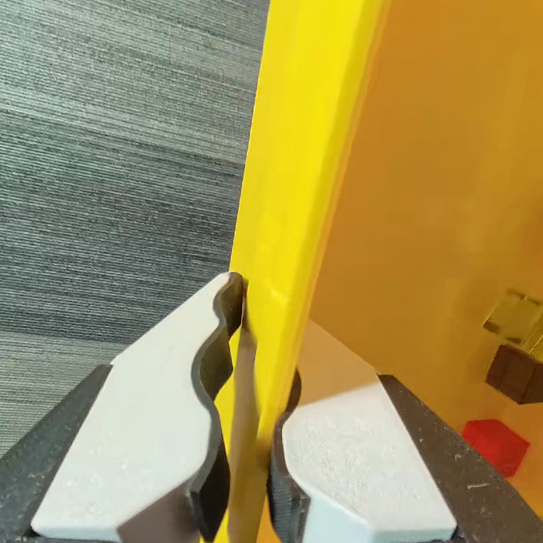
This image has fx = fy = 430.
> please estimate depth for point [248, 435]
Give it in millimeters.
98
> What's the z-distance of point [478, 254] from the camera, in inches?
8.5
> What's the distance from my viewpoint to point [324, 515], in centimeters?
6.4
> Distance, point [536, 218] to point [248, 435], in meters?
0.191
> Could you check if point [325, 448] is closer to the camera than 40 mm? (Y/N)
N
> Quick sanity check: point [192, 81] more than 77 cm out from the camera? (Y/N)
Y
